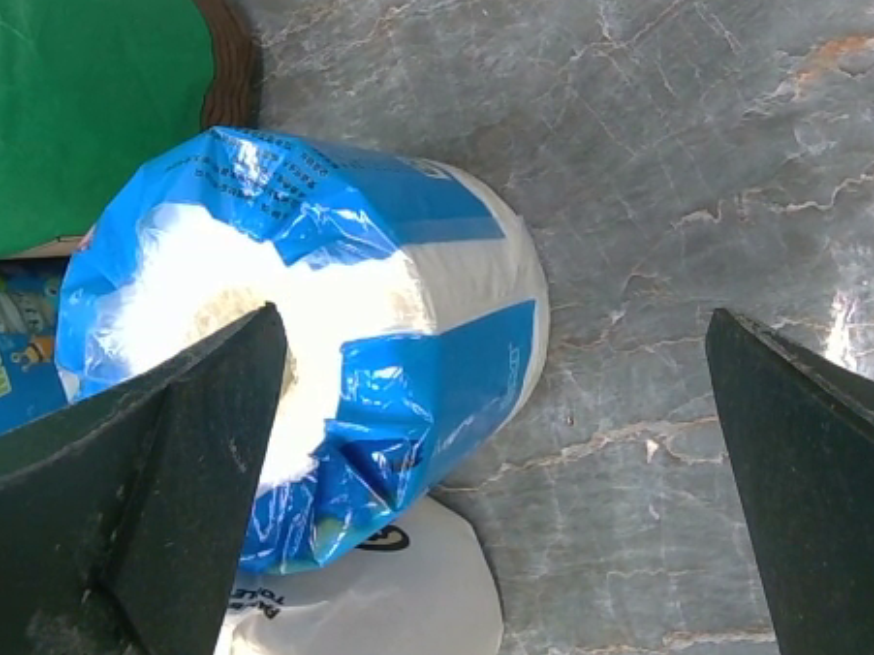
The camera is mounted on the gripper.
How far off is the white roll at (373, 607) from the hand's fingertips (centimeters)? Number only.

10.8

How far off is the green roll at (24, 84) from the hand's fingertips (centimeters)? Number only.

15.0

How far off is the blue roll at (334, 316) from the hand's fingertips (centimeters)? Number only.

4.6

